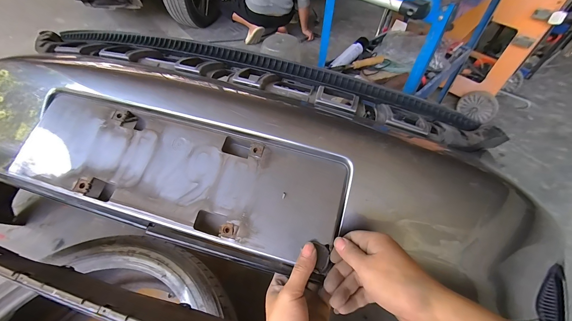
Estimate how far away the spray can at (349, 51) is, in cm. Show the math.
Edge pixels: (329, 68), (365, 37)
Real size ≈ 18.3 cm
Size in the image = √((365 − 329)² + (68 − 37)²) = 48 px
Focal length ≈ 260 px
Depth = focal length × real size / size in the image = 260 × 18.3 / 48 = 99.1 cm
